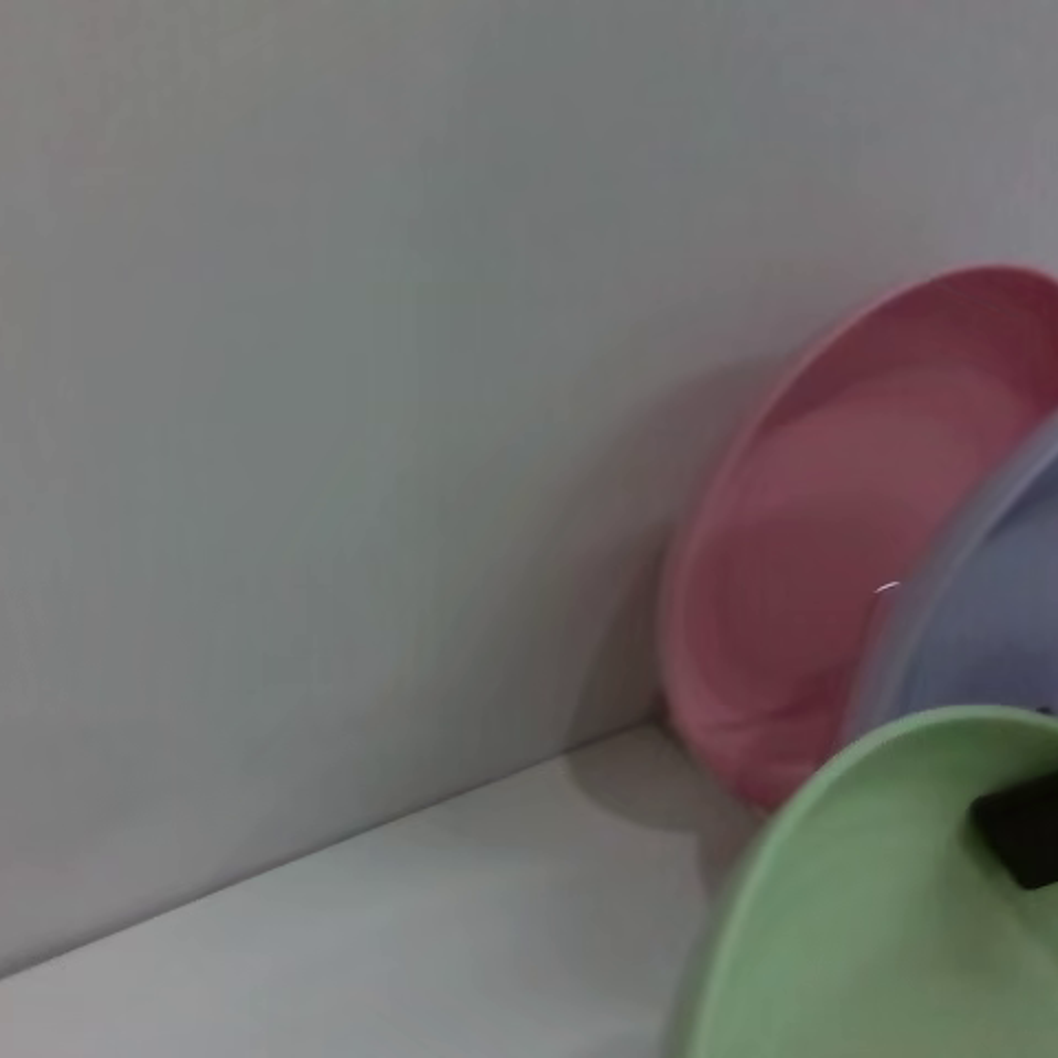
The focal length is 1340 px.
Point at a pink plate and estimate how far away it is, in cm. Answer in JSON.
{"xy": [834, 486], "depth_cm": 46.9}
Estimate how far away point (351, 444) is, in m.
0.398
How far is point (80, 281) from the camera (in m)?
0.332
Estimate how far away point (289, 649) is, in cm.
42.9
